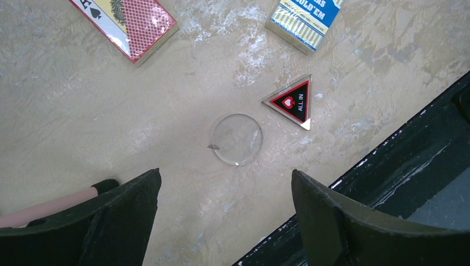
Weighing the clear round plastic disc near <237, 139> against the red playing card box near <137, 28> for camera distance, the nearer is the red playing card box.
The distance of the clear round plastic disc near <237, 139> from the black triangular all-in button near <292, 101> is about 8 centimetres.
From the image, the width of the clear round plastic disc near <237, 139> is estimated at 6 centimetres.
